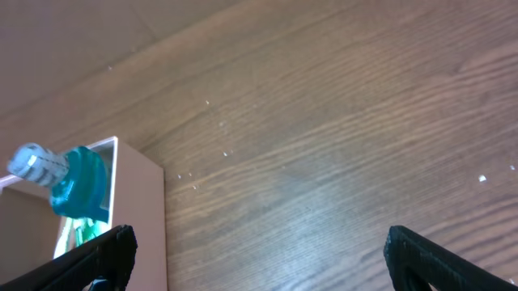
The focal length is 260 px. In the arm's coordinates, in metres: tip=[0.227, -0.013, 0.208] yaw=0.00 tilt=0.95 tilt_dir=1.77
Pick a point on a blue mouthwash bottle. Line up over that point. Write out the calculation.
Blue mouthwash bottle: at (69, 173)
Where the gripper would land: (310, 270)
Error right in the picture ≈ -0.218 m
Error up in the picture ≈ 0.082 m
Picture right, in the arm's axes = (cos(yaw), sin(yaw)) = (cos(0.00), sin(0.00)) = (1.000, 0.000)
Picture up, in the arm's axes = (-sin(yaw), cos(yaw)) = (0.000, 1.000)
Move = error right * picture right + error up * picture up = -0.218 * (1.000, 0.000) + 0.082 * (0.000, 1.000) = (-0.218, 0.082) m
Goal = tip + move = (0.227, -0.013) + (-0.218, 0.082) = (0.009, 0.069) m
Distance to move = sqrt((-0.218)^2 + 0.082^2) = 0.233 m
Lined up before moving (within 0.02 m)? 0.233 >= 0.02, so no
